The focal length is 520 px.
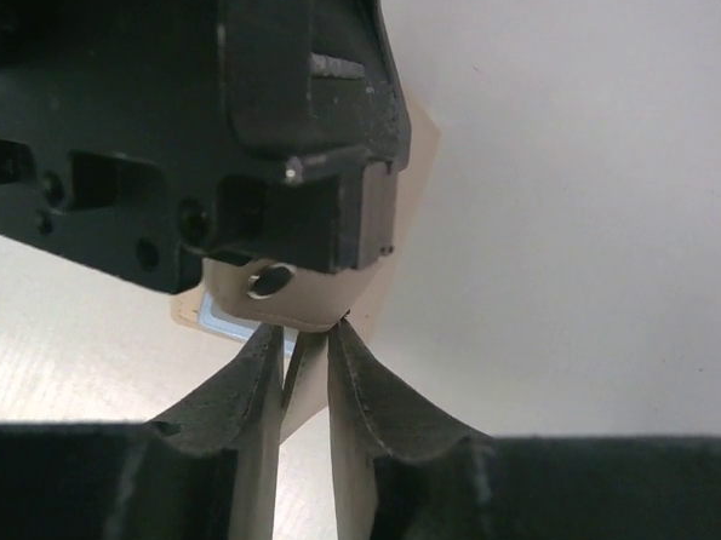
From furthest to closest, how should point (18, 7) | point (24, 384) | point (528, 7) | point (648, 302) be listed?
point (648, 302), point (528, 7), point (24, 384), point (18, 7)

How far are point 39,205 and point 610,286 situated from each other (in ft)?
0.78

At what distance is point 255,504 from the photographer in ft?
0.23

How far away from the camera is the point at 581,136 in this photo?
0.24 meters

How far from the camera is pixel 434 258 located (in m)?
0.23

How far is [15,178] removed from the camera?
0.215ft

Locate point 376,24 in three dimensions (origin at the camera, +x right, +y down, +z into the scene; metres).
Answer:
(0.003, -0.049, 0.105)

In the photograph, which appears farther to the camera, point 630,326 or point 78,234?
point 630,326

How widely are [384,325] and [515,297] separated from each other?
0.06 metres

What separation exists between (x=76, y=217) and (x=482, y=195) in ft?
0.63

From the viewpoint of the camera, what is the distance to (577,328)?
0.799 ft

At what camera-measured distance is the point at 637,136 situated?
0.24 metres

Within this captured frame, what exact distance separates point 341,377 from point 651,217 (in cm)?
20.2

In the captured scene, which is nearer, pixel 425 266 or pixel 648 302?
pixel 425 266

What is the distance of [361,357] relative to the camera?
0.11 metres

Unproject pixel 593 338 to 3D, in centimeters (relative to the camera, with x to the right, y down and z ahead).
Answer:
(10.4, 3.1, 24.5)

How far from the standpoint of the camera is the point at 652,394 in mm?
253

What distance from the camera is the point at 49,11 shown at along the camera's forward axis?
4.9 cm

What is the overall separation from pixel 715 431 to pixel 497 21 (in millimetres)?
214

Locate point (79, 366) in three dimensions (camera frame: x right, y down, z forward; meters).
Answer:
(-0.115, 0.040, 0.204)

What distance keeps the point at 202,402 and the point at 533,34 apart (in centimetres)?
21.6

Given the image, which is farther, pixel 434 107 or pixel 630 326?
pixel 630 326

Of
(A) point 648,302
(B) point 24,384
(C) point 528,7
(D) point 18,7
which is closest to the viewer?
(D) point 18,7
